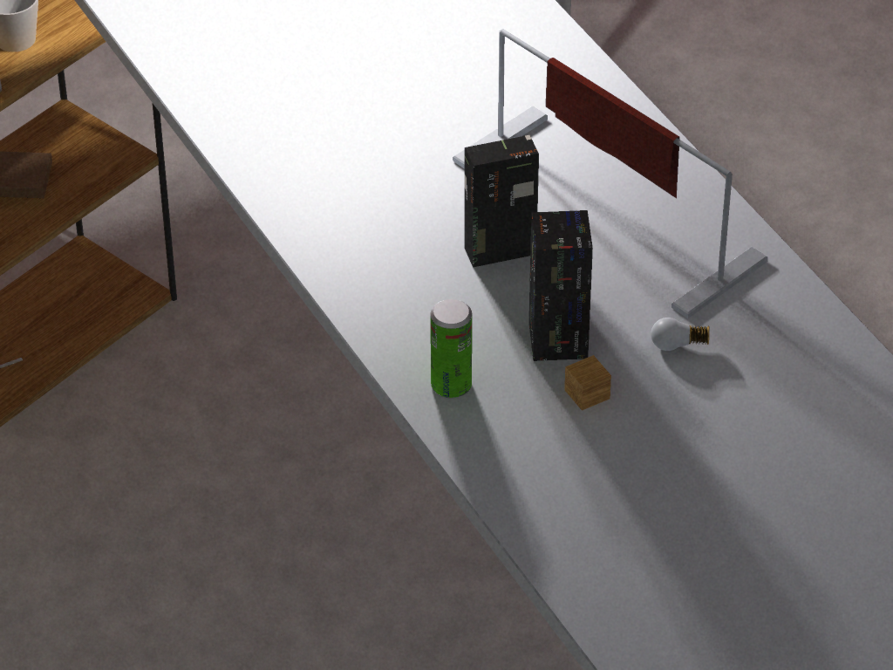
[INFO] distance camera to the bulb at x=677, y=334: 3.8 metres
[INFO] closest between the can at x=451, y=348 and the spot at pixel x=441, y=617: The can at x=451, y=348
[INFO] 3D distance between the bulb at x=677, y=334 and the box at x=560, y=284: 0.2 metres
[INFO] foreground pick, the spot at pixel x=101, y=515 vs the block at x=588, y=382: The block at x=588, y=382
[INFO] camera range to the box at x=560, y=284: 3.8 metres
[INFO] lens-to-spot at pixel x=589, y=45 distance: 4.3 metres
